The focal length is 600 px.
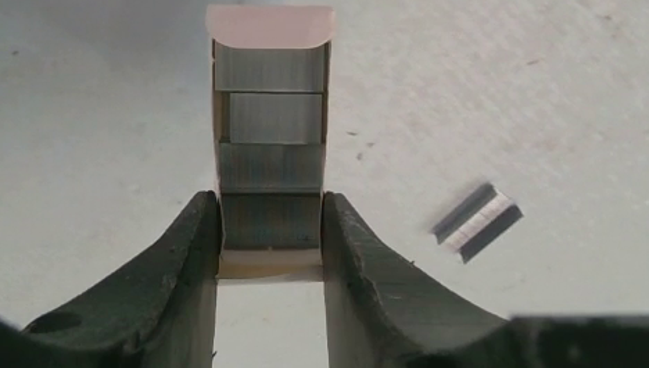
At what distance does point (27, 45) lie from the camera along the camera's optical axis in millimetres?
171

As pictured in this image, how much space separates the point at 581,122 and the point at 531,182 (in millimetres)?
24

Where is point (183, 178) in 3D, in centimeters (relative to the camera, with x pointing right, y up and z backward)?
(-4.7, 0.2, -19.6)

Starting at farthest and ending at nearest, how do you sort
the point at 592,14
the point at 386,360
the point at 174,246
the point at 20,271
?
the point at 20,271 → the point at 592,14 → the point at 174,246 → the point at 386,360

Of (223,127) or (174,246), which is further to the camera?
(223,127)

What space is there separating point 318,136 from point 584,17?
0.282ft

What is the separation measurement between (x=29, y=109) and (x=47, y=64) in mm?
17

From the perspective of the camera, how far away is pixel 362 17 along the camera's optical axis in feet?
0.56

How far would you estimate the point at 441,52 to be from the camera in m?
0.18

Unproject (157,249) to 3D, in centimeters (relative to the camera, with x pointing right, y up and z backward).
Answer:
(-2.9, -1.1, -10.2)

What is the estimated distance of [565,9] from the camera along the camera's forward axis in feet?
0.56

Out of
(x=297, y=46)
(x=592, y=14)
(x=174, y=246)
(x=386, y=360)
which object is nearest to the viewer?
(x=386, y=360)

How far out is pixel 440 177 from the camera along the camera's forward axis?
7.80 inches

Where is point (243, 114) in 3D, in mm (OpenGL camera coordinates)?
(-21, 18, -148)

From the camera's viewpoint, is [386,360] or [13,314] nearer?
[386,360]

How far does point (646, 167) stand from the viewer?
0.20m

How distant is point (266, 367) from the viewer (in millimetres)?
242

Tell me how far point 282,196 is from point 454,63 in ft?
0.22

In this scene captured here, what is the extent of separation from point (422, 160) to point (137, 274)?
0.12 metres

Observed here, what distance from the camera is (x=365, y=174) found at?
0.646 ft

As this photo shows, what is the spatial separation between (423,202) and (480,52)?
54mm

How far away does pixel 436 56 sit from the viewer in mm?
176

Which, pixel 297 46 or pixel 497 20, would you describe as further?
pixel 497 20
